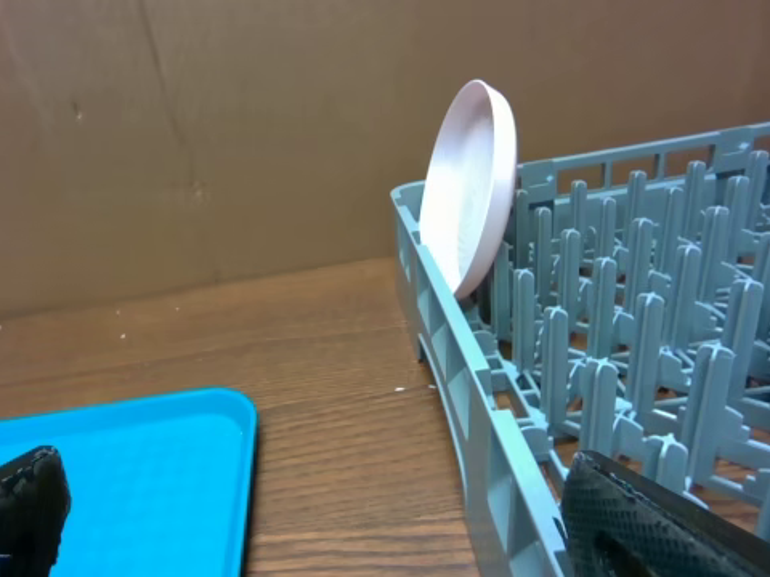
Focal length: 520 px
* **the large grey plastic dish rack seen at <647, 266> lateral side:** Right.
* **fingertips to the large grey plastic dish rack seen at <647, 266> along approach axis:** 0.289 m.
